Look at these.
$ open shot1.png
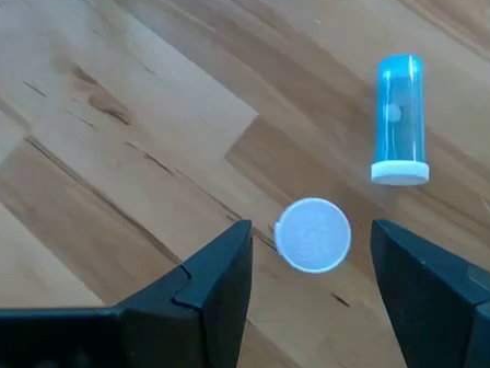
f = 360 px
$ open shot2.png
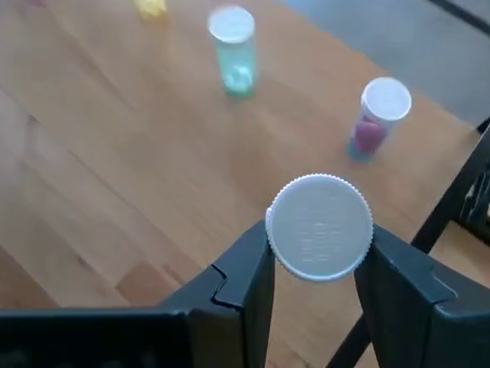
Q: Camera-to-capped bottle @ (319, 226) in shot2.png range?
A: about 88 mm
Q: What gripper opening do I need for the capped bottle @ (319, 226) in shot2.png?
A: about 26 mm
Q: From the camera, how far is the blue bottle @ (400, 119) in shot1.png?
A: about 170 mm
